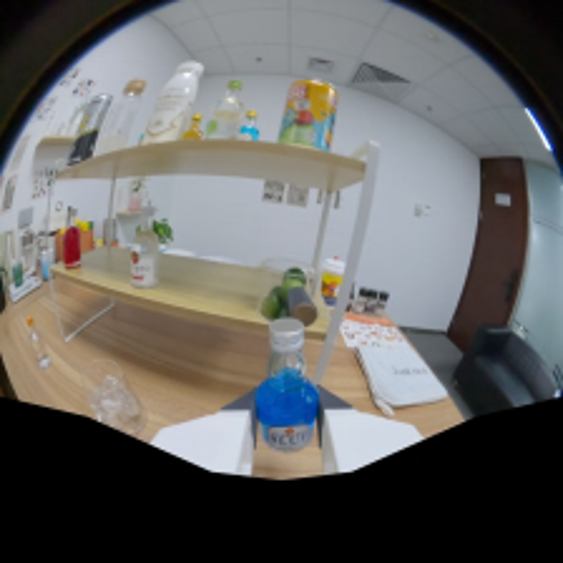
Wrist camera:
Not the pixel distance, the real one: how far is point [242, 267] from point [270, 157]? In inches, please.
roughly 9.2 in
How much is the distance from the blue bottle at pixel [287, 403] to point [179, 227]? In inches, please.
roughly 88.6 in
Identify whichever of the wooden table at pixel [189, 390] and the blue bottle at pixel [287, 403] lies farther from the camera.
the wooden table
distance camera point [179, 227]
In inches, please.
roughly 78.7 in
